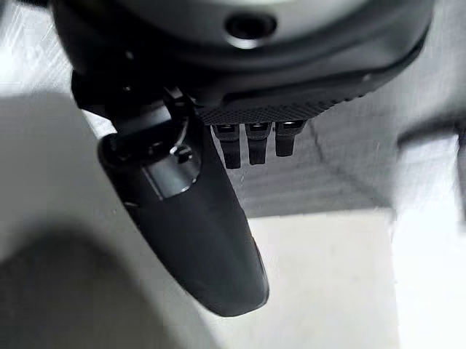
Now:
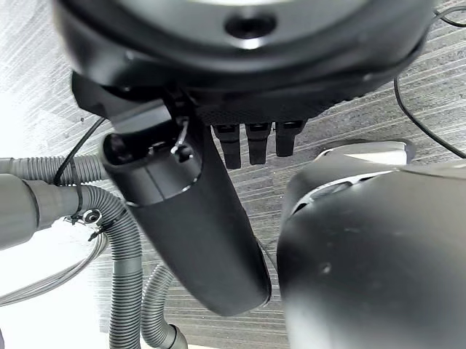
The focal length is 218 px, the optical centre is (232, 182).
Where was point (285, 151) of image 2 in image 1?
on the gripper
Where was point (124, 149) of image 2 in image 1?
on the gripper
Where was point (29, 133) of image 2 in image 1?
out of view
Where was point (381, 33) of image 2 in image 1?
on the gripper
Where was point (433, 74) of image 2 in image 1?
out of view
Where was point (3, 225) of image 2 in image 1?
out of view
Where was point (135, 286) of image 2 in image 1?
hidden
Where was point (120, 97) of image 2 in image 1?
on the gripper
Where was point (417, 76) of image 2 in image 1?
out of view
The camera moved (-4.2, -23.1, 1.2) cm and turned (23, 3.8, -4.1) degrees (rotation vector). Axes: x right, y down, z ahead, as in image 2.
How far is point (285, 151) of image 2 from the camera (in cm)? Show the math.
In image 1: it moves with the camera, so can't triangulate
Depth by eye ≈ 14.2 cm
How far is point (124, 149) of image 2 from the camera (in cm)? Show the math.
In image 1: it moves with the camera, so can't triangulate
Depth by eye ≈ 5.9 cm
